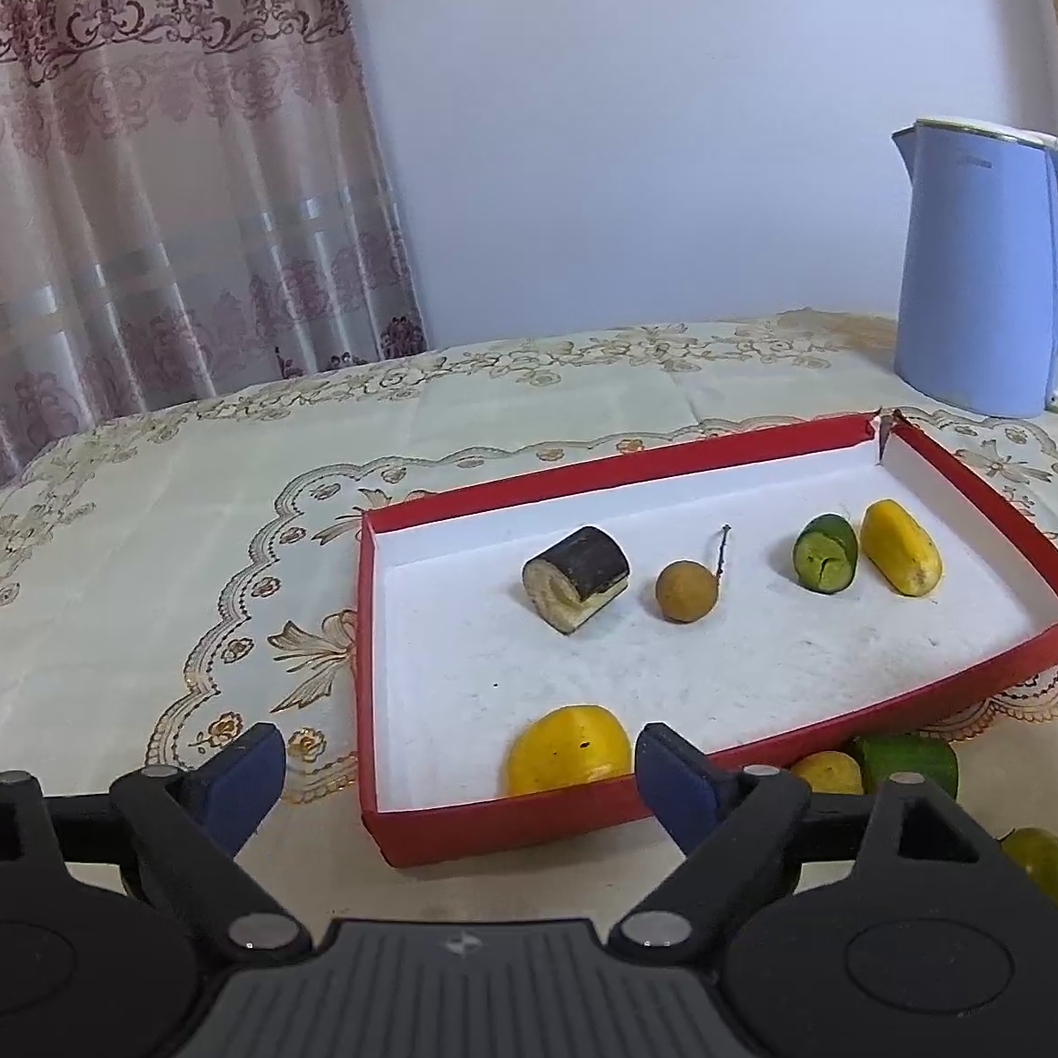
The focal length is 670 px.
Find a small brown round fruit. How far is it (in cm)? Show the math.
Position in the image: (688, 589)
Edges: (686, 560), (686, 622)
Size in the image = 622 - 560 = 62 px
True size ~ 2.7 cm
Distance from the camera = focal length * true size / size in the image = 670 * 2.7 / 62 = 29.2 cm
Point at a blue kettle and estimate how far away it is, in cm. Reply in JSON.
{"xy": [986, 330], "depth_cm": 37.0}
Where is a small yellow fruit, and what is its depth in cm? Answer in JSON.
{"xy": [832, 771], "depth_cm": 18.4}
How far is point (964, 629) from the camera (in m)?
0.244
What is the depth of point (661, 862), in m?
0.201
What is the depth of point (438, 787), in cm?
24.0
